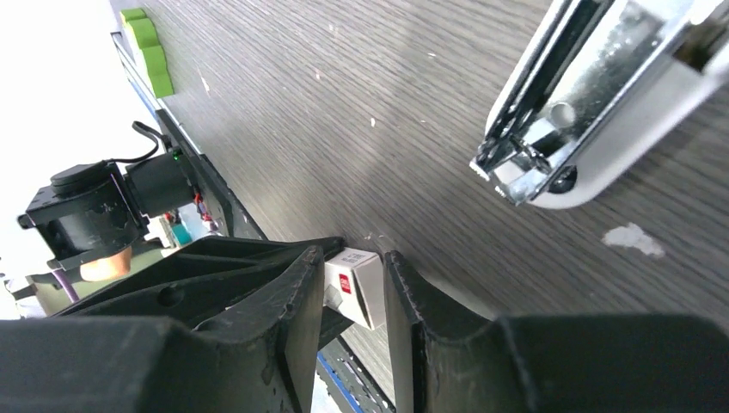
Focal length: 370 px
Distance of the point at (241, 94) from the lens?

22.1 centimetres.

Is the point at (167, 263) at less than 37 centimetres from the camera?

Yep.

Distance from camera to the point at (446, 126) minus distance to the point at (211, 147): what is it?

-24.0 centimetres.

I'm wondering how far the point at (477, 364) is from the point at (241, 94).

21.6 centimetres.

